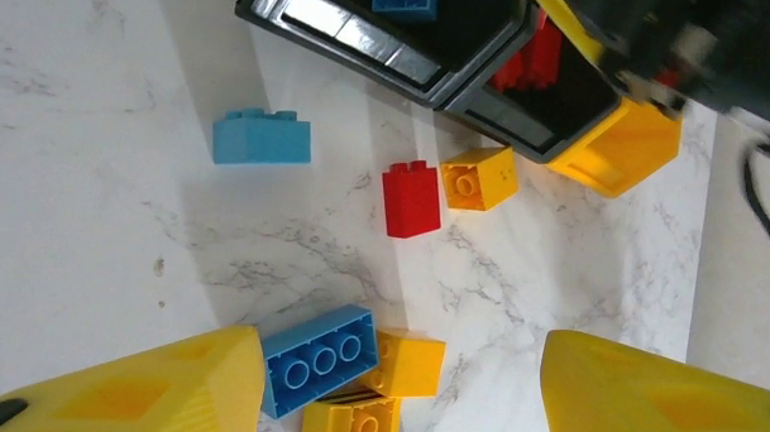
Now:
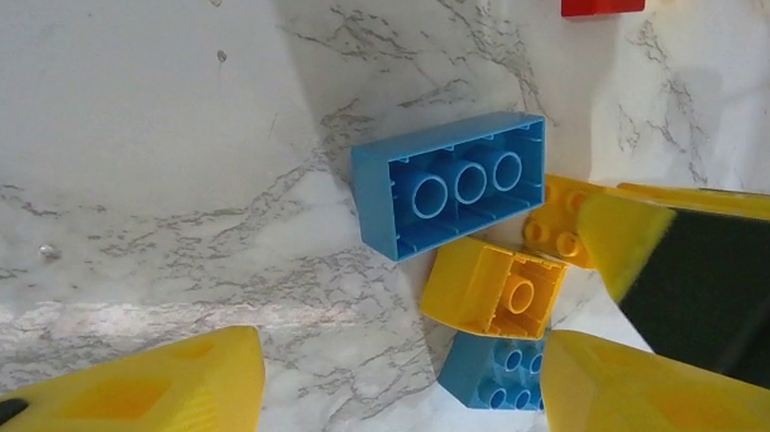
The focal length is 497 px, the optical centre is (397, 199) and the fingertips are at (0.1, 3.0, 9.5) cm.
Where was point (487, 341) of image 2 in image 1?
out of view
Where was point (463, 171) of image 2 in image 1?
[318, 354]
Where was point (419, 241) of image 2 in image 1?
[291, 404]
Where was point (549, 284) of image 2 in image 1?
[388, 414]
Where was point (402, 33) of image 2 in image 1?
[277, 268]
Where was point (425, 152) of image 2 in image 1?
[291, 348]
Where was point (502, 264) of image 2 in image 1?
[346, 415]
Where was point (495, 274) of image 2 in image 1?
[343, 423]
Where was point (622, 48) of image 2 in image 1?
[436, 245]
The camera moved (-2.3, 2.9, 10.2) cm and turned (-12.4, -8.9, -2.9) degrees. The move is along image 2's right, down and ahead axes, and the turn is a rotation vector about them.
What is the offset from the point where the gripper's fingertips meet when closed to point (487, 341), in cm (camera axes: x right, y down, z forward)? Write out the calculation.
Same point in image 1: out of view, so can't triangulate
Estimated depth ≈ 18.8 cm
Right of the camera = (x − centre x) × depth / focal length = (487 − 397) × 18.8 / 497 = 3.4 cm
Down from the camera = (y − centre y) × depth / focal length = (341 − 199) × 18.8 / 497 = 5.4 cm
Offset = (right, down, depth) − fingertips = (3.4, 5.4, 18.8) − (0.1, 3.0, 9.5) = (3.3, 2.4, 9.3) cm
Between the fingers? no
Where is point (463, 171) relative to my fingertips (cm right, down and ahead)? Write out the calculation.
Same point in image 1: (318, 354)
Lens distortion: small
Corrected for the turn = (318, 354) rotated by (12.4, 8.9, 2.9) degrees = (393, 238)
Parallax in x = 393 − 463 = -70 px
Pixels from centre = 393 − 397 = -4 px
Depth = (focal length × move right − pixels from centre × move ahead) / parallax = (497 × (-2.3) − (-4) × 10.2) / (-70) = (-1143.1 − (-40.8)) / (-70) = -1102.3 / (-70) = 15.7 cm
Right of the camera = (x − centre x) × depth / focal length = (463 − 397) × 15.7 / 497 = 2.1 cm
Down from the camera = (y − centre y) × depth / focal length = (171 − 199) × 15.7 / 497 = -0.9 cm
Offset = (right, down, depth) − fingertips = (2.1, -0.9, 15.7) − (0.1, 3.0, 9.5) = (2.0, -3.9, 6.2) cm
Between the fingers? no
